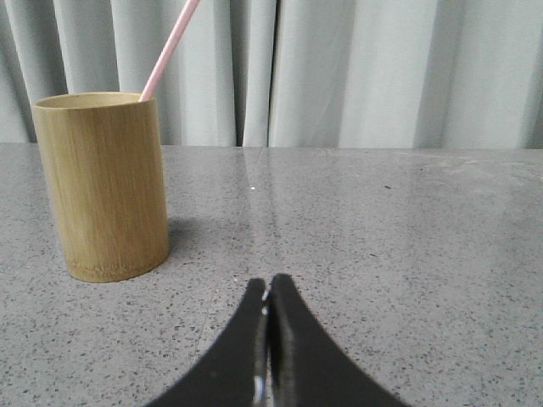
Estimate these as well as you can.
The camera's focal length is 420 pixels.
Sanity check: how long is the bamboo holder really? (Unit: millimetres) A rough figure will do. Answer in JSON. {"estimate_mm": 147}
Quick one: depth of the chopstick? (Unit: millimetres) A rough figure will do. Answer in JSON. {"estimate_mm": 304}
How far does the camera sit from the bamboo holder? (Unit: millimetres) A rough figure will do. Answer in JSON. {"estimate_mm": 282}
